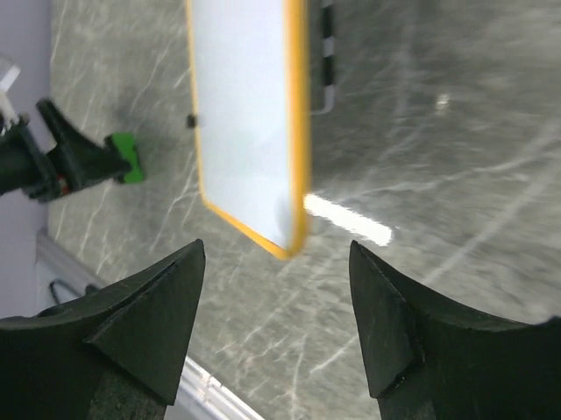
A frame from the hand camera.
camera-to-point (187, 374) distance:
53 cm
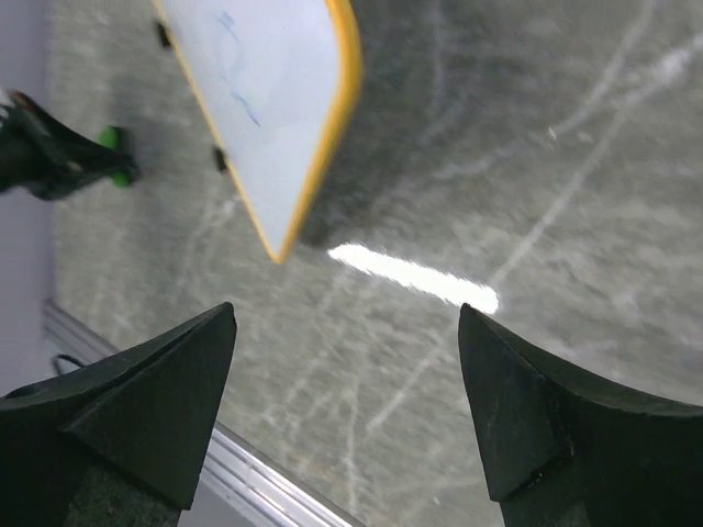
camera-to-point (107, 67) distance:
53 cm
